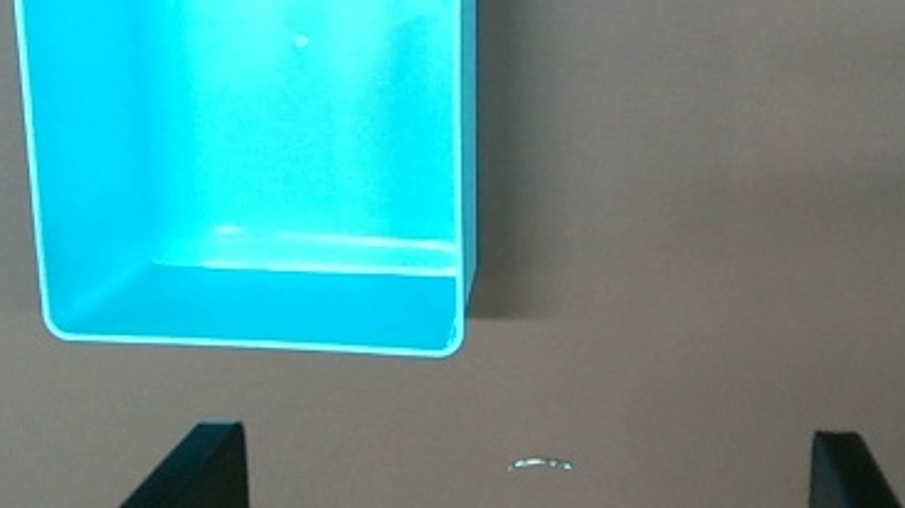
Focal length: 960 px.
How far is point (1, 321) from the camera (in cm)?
64.4
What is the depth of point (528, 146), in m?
0.606
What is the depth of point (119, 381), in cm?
64.9
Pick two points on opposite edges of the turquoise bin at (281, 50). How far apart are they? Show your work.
Actual size ~ 24.4 cm
Opposite edges: (20, 50), (472, 50)
Apparent size = 472 - 20 = 452 px
